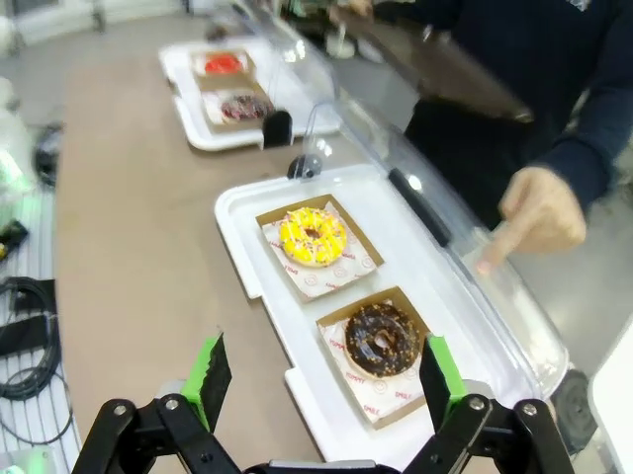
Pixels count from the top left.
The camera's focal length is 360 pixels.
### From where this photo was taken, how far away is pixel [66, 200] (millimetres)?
~480 millimetres

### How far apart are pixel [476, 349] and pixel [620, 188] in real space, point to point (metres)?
~3.855 metres

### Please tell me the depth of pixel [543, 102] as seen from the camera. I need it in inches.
~18.6 inches

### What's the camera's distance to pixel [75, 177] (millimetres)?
~511 millimetres

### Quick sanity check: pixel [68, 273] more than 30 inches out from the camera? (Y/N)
N

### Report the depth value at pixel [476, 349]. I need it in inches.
~18.0 inches

